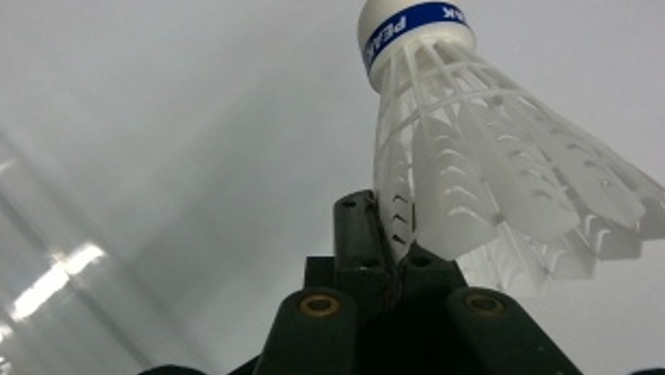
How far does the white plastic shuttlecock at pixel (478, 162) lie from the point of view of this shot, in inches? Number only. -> 4
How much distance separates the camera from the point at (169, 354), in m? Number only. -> 0.23
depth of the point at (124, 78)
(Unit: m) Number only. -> 0.26
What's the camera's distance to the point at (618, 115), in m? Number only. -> 0.28
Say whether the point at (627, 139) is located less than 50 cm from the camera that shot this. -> yes
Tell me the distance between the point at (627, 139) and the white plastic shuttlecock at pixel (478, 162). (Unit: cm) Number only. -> 24
